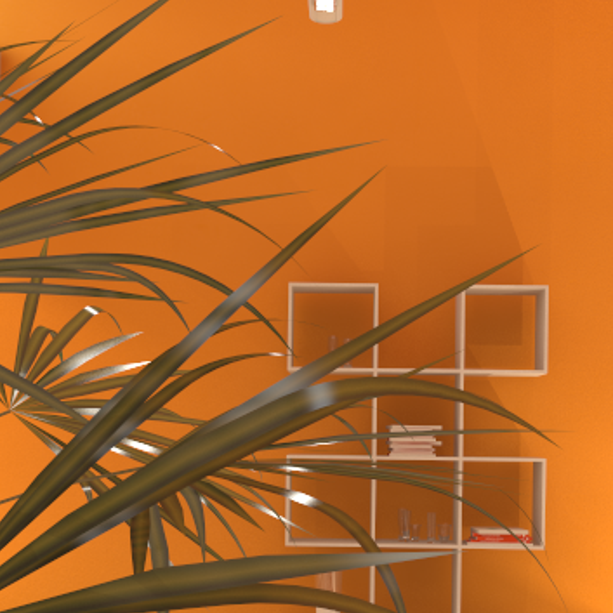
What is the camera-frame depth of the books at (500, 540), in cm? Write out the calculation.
Opposite edges: (469, 540), (531, 540)
Actual span across the line of sight ≈ 28.9 cm
Apparent span = 531 - 469 = 62 px
Focal length ≈ 1540 px
Distance = focal length * actual span / apparent span = 1540 * 28.9 / 62 = 717.8 cm
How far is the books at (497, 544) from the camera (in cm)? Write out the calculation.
Opposite edges: (464, 544), (521, 545)
Actual span across the line of sight ≈ 26.4 cm
Apparent span = sqrt((521 - 464)^2 + (545 - 544)^2) = 57 px
Distance = focal length * actual span / apparent span = 1540 * 26.4 / 57 = 713.3 cm
